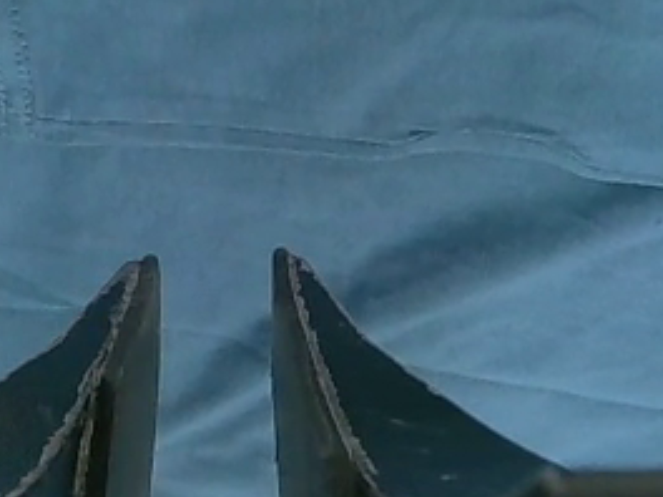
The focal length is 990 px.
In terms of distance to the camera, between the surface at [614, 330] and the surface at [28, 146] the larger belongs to the surface at [614, 330].
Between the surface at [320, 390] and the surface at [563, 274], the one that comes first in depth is the surface at [320, 390].
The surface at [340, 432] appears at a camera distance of eight centimetres.
